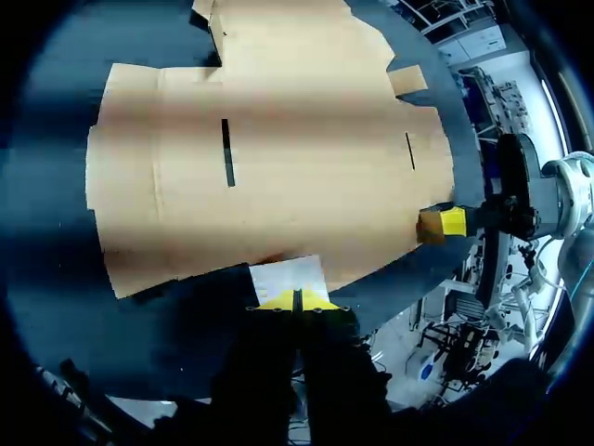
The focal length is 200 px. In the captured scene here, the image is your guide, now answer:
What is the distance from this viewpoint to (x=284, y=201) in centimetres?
12.2

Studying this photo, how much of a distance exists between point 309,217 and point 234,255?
0.177ft

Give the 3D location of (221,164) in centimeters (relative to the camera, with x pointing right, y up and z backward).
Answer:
(-4.5, 3.1, -10.5)

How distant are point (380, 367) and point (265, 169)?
2042 mm

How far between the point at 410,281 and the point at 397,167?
12.5cm

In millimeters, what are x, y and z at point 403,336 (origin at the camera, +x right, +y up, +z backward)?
(1006, -1145, -1436)

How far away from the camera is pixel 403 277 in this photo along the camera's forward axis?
179 mm

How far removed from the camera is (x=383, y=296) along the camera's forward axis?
0.17 m

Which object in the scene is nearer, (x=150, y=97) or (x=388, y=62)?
(x=150, y=97)

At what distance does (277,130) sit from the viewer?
120 mm

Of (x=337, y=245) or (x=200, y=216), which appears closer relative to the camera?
(x=200, y=216)

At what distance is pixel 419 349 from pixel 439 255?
2399mm

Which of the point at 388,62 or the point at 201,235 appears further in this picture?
the point at 388,62

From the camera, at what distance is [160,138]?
0.290ft

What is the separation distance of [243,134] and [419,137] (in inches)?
8.24

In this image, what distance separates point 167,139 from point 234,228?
6.8 centimetres

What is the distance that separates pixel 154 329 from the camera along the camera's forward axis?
85mm

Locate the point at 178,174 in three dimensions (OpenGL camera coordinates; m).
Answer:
(-0.068, 0.025, -0.094)

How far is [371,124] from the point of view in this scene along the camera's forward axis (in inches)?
6.22

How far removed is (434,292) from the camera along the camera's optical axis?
129.1 centimetres

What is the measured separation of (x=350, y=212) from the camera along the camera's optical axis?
0.14m
